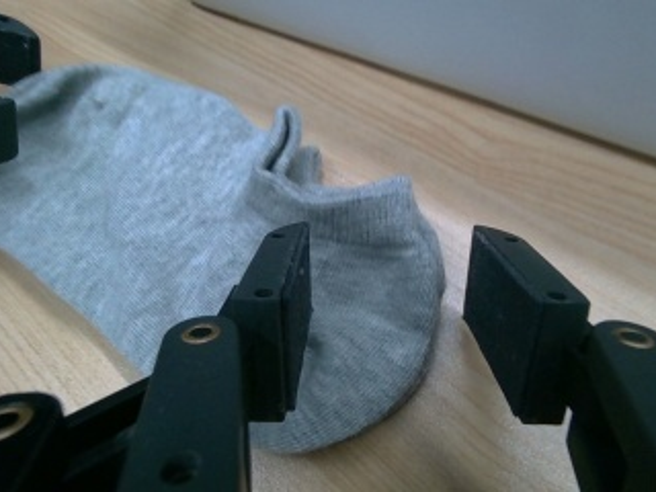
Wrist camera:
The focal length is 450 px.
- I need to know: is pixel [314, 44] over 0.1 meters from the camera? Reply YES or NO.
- YES
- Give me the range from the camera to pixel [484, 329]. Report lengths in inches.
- That's 3.4 inches.
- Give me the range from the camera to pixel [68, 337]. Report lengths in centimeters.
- Somewhere near 12.9 centimeters.
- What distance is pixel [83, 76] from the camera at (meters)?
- Approximately 0.174 meters.
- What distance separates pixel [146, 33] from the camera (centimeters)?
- 21.3 centimeters, roughly.
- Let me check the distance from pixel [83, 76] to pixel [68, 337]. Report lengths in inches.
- Best guess: 4.1 inches.
